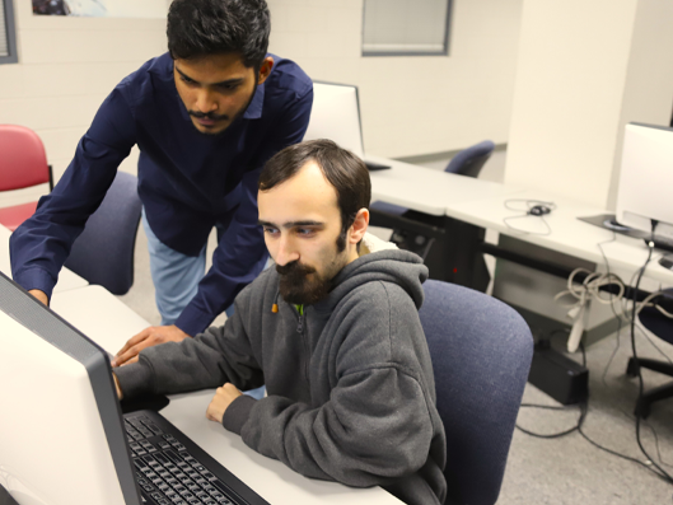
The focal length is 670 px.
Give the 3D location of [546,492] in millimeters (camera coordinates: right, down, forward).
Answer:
(592, 679, 1933)

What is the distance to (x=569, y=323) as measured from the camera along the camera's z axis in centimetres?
281

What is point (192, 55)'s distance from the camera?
108cm

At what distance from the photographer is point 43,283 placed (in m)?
1.20

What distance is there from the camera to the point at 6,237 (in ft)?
6.36

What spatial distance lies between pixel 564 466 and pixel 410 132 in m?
4.32

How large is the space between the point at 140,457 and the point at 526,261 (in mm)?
2045

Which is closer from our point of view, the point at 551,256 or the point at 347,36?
the point at 551,256

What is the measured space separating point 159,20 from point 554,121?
8.20 feet

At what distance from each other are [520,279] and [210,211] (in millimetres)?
1688

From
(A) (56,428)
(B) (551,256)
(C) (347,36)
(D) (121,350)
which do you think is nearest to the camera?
(A) (56,428)

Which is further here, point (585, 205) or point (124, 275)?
point (585, 205)

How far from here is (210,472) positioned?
0.90 m

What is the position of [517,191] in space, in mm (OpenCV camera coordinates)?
(756, -256, 2863)

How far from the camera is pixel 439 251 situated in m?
2.73

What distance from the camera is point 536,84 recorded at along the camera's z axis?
2.81 meters

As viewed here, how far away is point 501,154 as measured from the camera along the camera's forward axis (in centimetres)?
700

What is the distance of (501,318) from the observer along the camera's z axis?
1.12m

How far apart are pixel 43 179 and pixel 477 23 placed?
4.45 m

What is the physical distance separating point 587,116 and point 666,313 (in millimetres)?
890

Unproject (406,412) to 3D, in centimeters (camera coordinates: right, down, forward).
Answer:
(9, 21, 89)

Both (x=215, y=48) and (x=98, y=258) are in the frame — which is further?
(x=98, y=258)

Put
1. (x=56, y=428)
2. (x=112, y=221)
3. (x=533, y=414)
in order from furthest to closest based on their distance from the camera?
(x=533, y=414) → (x=112, y=221) → (x=56, y=428)
